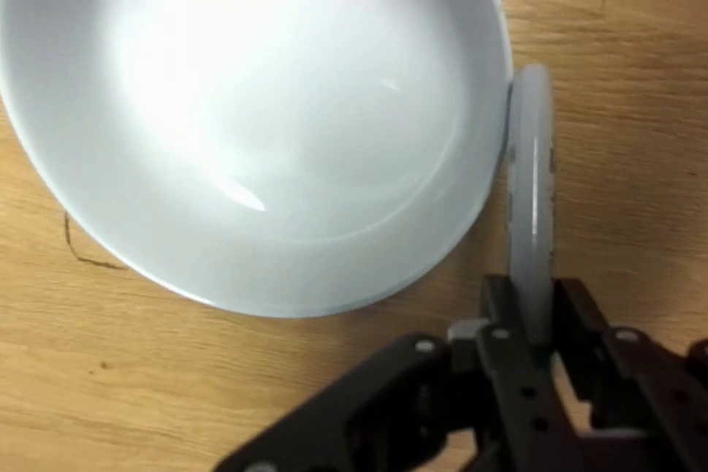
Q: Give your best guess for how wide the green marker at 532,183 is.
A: ~1.3 centimetres
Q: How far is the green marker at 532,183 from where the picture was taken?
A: ~16.3 centimetres
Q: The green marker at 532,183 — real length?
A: ~8.9 centimetres
